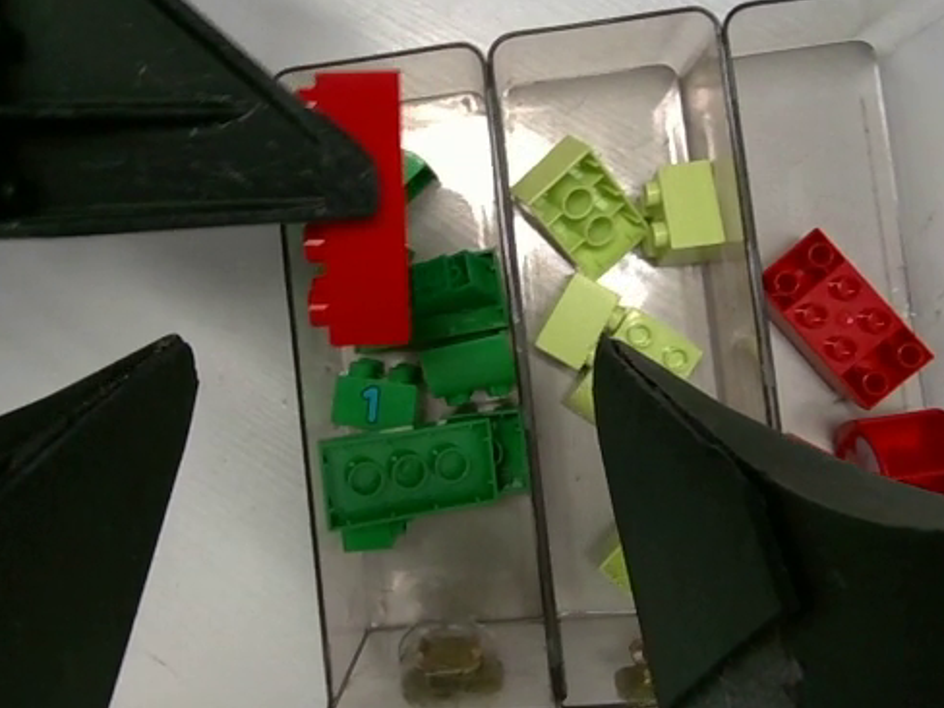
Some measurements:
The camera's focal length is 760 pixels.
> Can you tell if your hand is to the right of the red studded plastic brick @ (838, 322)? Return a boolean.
False
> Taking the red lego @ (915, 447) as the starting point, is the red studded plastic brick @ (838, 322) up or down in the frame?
Up
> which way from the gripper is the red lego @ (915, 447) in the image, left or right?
Right
